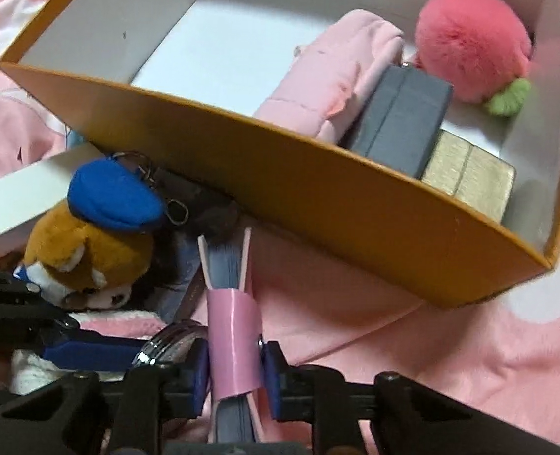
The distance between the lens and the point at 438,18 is 0.194 m.
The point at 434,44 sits 0.202 m from the camera.
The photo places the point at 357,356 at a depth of 0.188 m.
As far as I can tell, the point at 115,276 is 0.163 m from the camera.
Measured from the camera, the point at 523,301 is 0.157 m away.
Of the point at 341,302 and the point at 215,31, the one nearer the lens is the point at 341,302.
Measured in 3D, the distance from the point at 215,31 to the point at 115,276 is 0.236 m.
